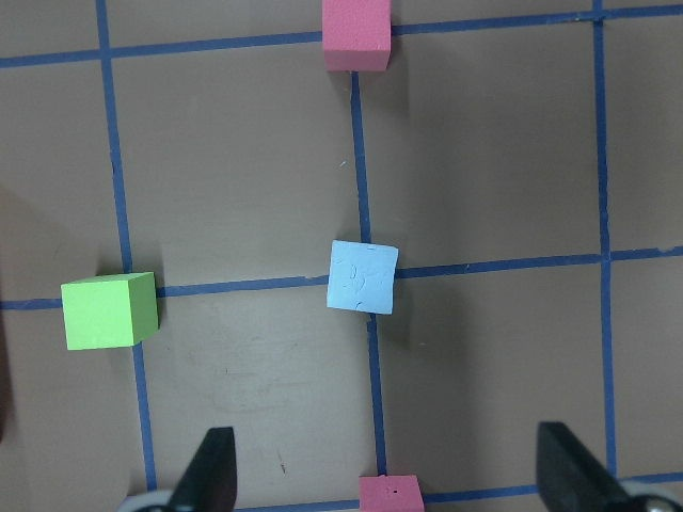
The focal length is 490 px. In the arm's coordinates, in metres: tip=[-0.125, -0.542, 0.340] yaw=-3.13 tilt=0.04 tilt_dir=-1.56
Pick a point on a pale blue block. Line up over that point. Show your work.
Pale blue block: at (361, 267)
Spot straight below the gripper: (358, 298)
Offset right in the image: about 0.003 m
Offset up in the image: about 0.029 m
Image right, in the arm's axes = (cos(yaw), sin(yaw)) = (cos(-3.13), sin(-3.13)) = (-1.000, -0.012)
Image up, in the arm's axes = (-sin(yaw), cos(yaw)) = (0.012, -1.000)
Move = offset right * image right + offset up * image up = 0.003 * (-1.000, -0.012) + 0.029 * (0.012, -1.000) = (-0.003, -0.029) m
Goal = tip + move = (-0.125, -0.542) + (-0.003, -0.029) = (-0.128, -0.571) m
Length of the move = sqrt((-0.003)^2 + (-0.029)^2) = 0.029 m
Lined up before the move (within 0.02 m)? 0.029 >= 0.02, so no
